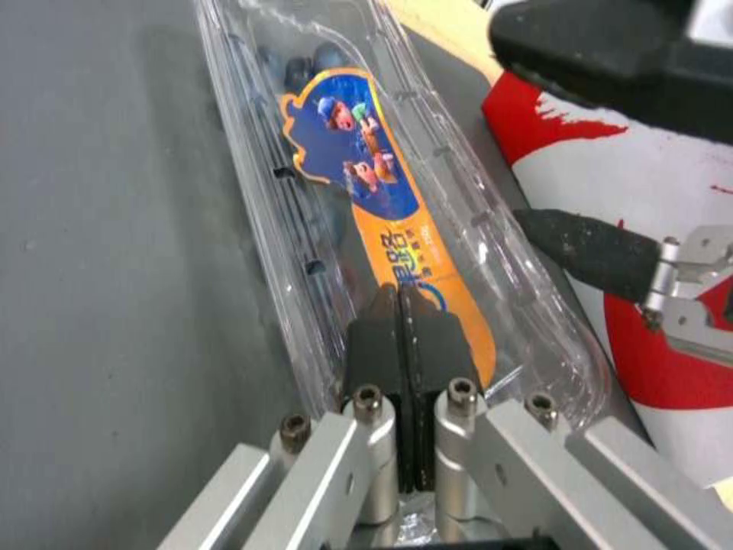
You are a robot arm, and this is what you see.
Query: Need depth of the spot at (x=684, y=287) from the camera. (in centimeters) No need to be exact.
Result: about 14 cm
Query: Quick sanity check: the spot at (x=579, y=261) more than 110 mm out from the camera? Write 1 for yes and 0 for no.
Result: 1
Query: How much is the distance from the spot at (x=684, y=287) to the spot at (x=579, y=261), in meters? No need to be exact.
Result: about 0.04 m
